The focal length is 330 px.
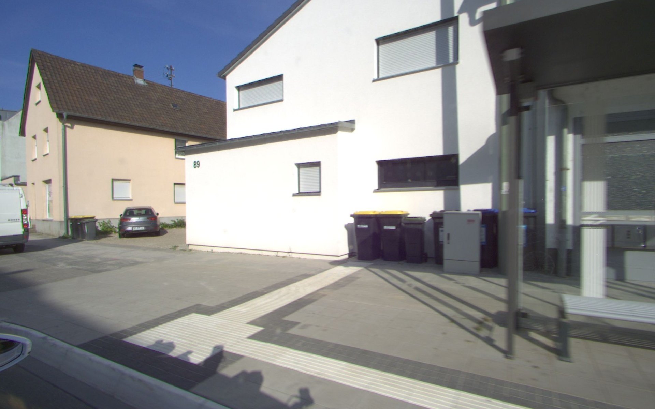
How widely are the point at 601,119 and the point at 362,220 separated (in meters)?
4.76

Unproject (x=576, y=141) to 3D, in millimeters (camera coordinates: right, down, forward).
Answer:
(3969, -1058, 5348)

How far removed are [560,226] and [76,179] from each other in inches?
819

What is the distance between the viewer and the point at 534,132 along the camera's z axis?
6.30 m

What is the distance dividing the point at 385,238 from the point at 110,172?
17723mm

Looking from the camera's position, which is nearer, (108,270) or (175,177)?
(108,270)

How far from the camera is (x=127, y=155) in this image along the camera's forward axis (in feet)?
63.4

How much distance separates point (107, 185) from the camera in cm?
1855

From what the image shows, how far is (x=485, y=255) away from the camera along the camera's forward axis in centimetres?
619

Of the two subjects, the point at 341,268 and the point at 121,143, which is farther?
the point at 121,143

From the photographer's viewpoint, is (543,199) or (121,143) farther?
(121,143)

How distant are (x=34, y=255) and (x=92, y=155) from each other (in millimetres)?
9490

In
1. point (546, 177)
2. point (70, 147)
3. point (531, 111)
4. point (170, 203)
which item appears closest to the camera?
point (531, 111)

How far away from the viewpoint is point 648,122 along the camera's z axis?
4.97 metres

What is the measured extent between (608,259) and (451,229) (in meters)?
2.92

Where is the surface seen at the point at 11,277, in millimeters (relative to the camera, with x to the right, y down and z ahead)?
(-7073, 1442, 7490)

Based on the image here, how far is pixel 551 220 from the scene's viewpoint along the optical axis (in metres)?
5.51

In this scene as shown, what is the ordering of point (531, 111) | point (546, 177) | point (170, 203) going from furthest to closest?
1. point (170, 203)
2. point (546, 177)
3. point (531, 111)

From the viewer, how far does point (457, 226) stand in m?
5.95

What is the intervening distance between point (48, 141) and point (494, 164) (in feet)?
73.2

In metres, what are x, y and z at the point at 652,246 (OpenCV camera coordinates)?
(4.77, 0.51, 4.92)

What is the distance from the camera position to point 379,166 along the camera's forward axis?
8226mm

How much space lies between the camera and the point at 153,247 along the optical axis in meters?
11.5
